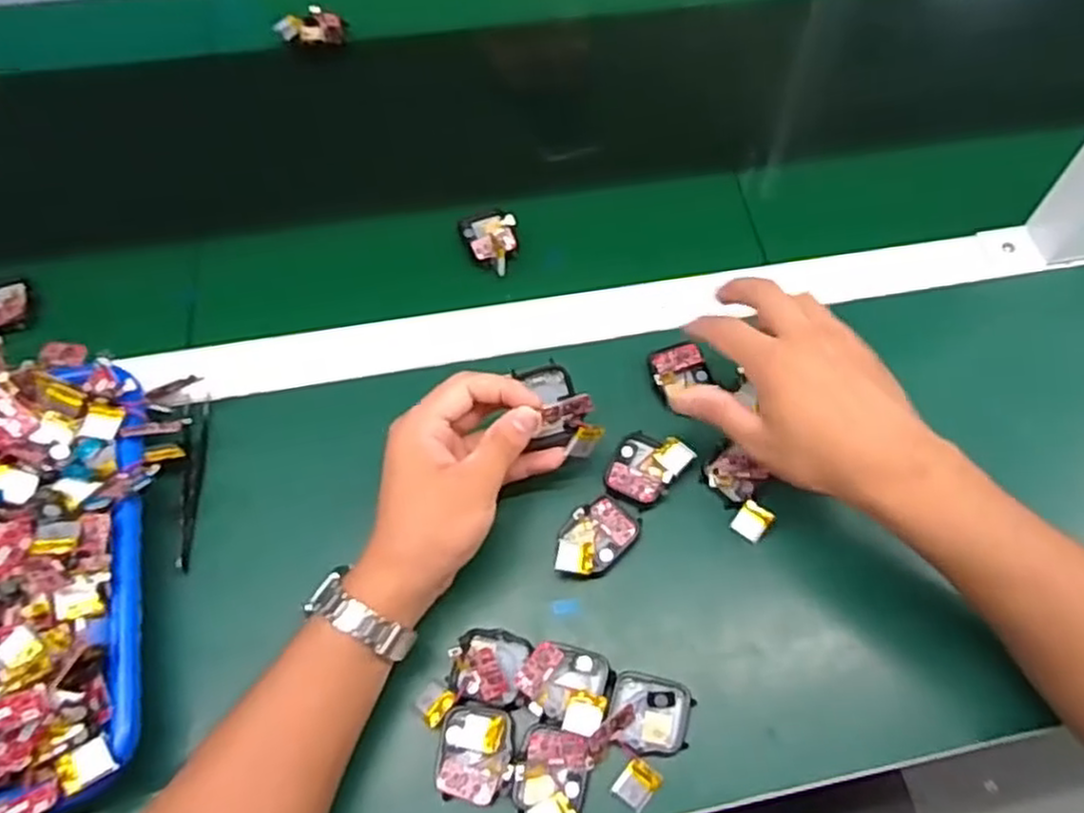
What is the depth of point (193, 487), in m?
0.457
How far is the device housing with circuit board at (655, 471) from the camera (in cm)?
46.8
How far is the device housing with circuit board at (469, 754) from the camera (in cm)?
39.8
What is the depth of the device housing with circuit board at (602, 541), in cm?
44.9
